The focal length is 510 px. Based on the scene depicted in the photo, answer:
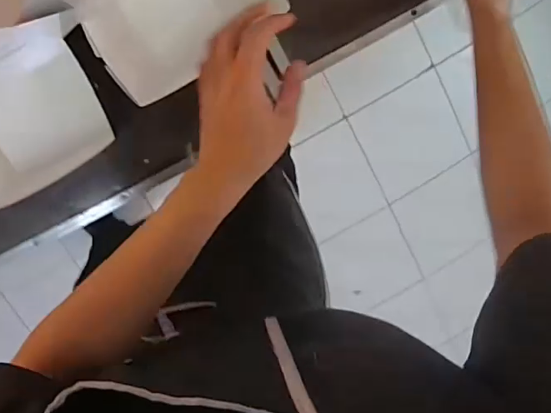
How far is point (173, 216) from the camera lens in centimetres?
39.6

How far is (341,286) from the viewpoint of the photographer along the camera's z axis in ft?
5.31

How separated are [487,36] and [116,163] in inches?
15.90

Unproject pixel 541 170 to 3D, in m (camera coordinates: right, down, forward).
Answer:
(0.222, -0.020, 0.387)

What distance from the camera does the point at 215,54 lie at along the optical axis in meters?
0.40

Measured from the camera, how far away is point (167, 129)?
1.791 ft

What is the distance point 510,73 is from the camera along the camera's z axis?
1.332 ft

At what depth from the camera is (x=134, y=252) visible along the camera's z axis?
38.9 centimetres

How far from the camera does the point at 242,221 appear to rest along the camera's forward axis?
67.8 centimetres

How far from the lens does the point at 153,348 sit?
15.53 inches

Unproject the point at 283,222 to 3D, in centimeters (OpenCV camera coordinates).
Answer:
(1.1, 2.2, 70.1)

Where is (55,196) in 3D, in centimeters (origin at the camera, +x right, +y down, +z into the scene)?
(-24.5, -0.4, 53.8)

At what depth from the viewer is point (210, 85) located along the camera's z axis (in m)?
0.40
